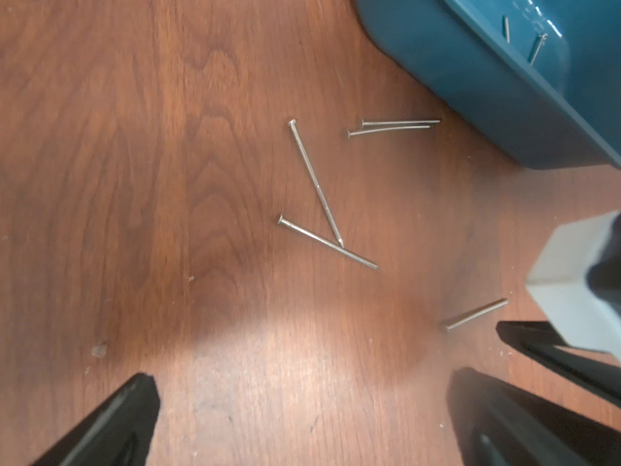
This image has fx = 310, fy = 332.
1. Is the nail @ column 281, row 222 at a distance of less than 3.8 cm from the tips of the gripper fingers? Answer yes or no.
no
